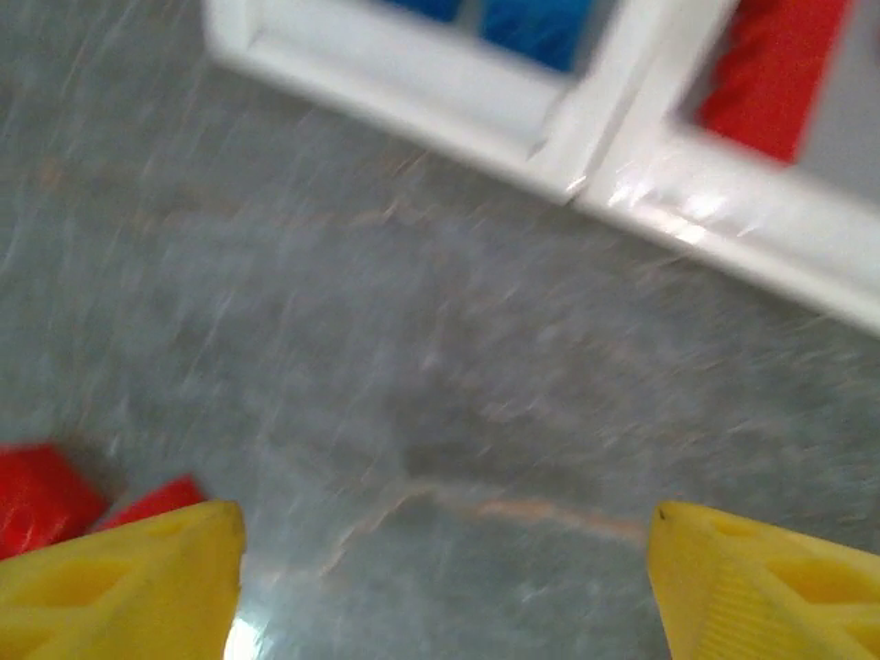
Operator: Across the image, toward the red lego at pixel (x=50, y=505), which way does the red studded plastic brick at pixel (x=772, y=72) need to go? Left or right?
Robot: Left
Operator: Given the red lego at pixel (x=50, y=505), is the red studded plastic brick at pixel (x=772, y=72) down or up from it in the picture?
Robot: Up
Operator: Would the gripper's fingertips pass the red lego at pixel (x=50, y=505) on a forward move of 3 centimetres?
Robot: Nope
